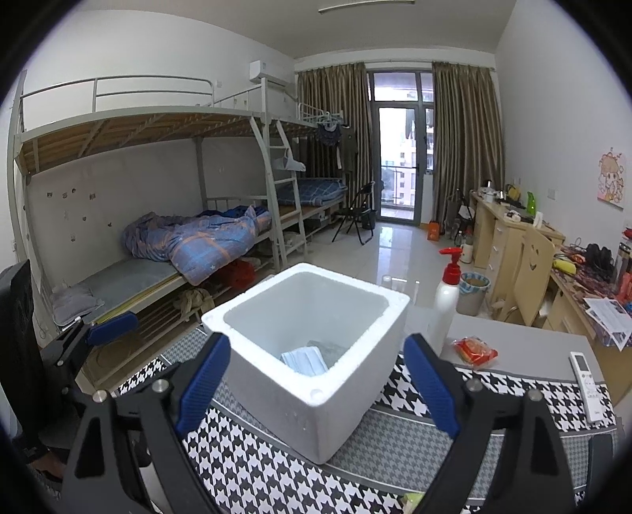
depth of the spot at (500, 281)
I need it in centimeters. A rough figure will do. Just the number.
147
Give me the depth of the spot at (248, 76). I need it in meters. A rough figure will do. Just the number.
2.51
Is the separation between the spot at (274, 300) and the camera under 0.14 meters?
nope
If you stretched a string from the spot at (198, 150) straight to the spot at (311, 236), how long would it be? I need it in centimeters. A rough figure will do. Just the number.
190
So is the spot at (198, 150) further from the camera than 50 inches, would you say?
yep
